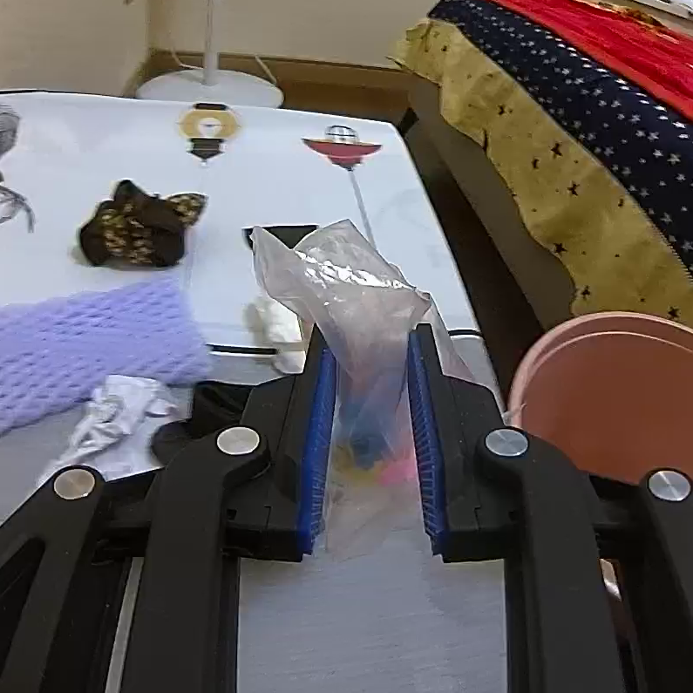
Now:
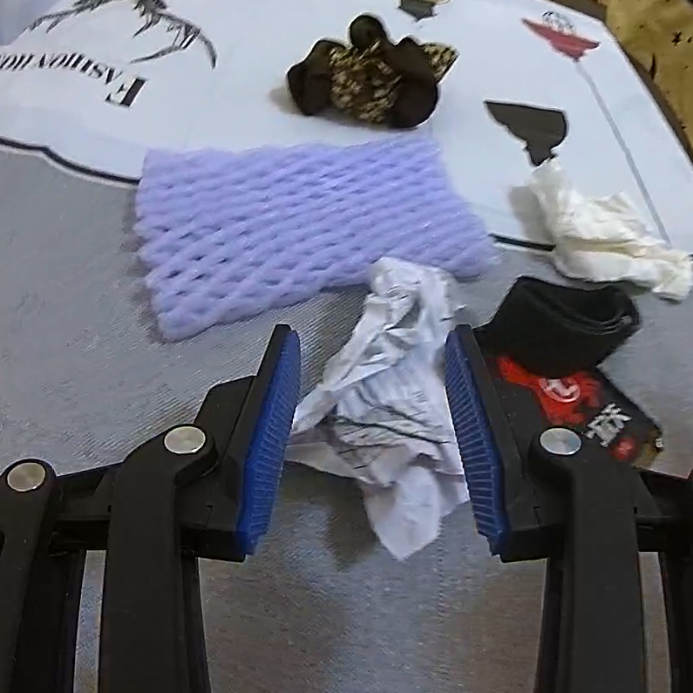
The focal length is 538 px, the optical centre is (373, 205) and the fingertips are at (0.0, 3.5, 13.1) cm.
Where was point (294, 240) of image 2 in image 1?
[60, 366]
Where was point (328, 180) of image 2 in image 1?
[90, 319]
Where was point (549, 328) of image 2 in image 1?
[213, 418]
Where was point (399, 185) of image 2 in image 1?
[142, 317]
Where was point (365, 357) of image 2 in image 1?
[81, 443]
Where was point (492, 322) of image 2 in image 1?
[192, 416]
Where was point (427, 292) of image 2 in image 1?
[127, 398]
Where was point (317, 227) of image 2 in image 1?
[76, 356]
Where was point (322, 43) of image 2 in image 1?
[102, 205]
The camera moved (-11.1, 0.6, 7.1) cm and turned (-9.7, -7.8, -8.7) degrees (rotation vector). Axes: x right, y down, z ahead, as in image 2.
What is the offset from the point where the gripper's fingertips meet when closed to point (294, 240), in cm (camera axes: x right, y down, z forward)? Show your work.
In image 1: (60, 366)
Lens distortion: too large to triangulate
Depth by eye ≈ 20.4 cm
Right of the camera = (x - centre x) * depth / focal length = (294 - 373) * 20.4 / 538 = -3.0 cm
Down from the camera = (y - centre y) * depth / focal length = (240 - 205) * 20.4 / 538 = 1.3 cm
Offset = (right, down, depth) - fingertips = (-3.0, 1.3, 20.4) - (0.0, 3.5, 13.1) = (-3.0, -2.2, 7.3) cm
Is that point where the fingertips would close? no
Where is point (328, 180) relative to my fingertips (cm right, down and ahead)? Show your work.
In image 1: (90, 319)
Lens distortion: too large to triangulate
Depth by eye ≈ 23.5 cm
Right of the camera = (x - centre x) * depth / focal length = (328 - 373) * 23.5 / 538 = -2.0 cm
Down from the camera = (y - centre y) * depth / focal length = (180 - 205) * 23.5 / 538 = -1.1 cm
Offset = (right, down, depth) - fingertips = (-2.0, -1.1, 23.5) - (0.0, 3.5, 13.1) = (-2.0, -4.6, 10.4) cm
Is that point where the fingertips would close? no
